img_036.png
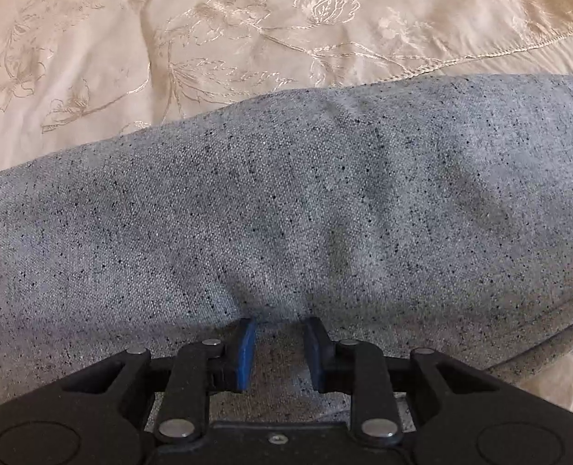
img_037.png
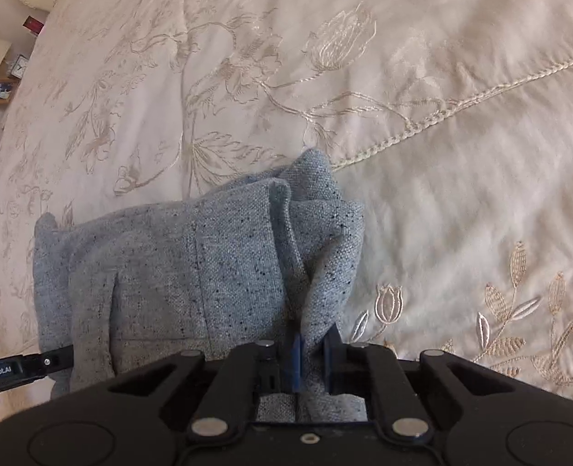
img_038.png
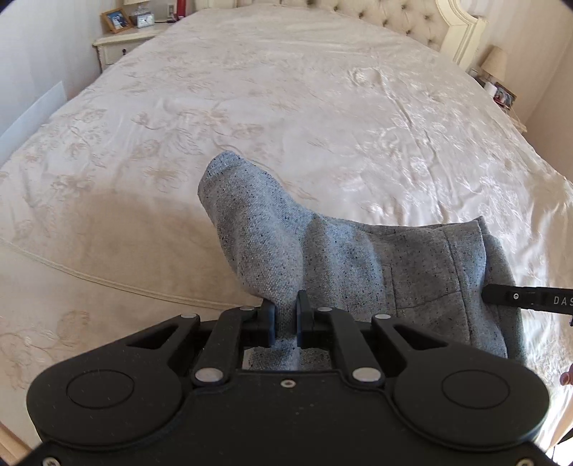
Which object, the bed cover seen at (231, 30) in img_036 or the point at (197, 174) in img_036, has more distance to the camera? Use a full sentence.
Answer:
Measured from the camera, the farther of the bed cover seen at (231, 30) in img_036 and the point at (197, 174) in img_036 is the bed cover seen at (231, 30) in img_036.
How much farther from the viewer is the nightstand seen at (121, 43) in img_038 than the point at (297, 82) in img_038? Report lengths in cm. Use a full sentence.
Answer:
Seen from the camera, the nightstand seen at (121, 43) in img_038 lies further off than the point at (297, 82) in img_038 by about 32 centimetres.
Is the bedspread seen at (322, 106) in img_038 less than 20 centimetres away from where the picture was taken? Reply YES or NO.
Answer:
NO
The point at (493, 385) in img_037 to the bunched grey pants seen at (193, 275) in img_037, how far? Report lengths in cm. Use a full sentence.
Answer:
The distance of the point at (493, 385) in img_037 from the bunched grey pants seen at (193, 275) in img_037 is about 14 centimetres.
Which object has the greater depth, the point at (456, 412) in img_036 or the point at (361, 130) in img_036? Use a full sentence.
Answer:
When the point at (456, 412) in img_036 and the point at (361, 130) in img_036 are compared by camera distance, the farther is the point at (361, 130) in img_036.
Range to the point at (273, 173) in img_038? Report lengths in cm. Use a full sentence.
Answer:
The distance between the lens and the point at (273, 173) in img_038 is 40 centimetres.
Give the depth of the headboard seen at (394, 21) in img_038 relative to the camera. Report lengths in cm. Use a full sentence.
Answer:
The headboard seen at (394, 21) in img_038 lies at roughly 124 centimetres from the camera.
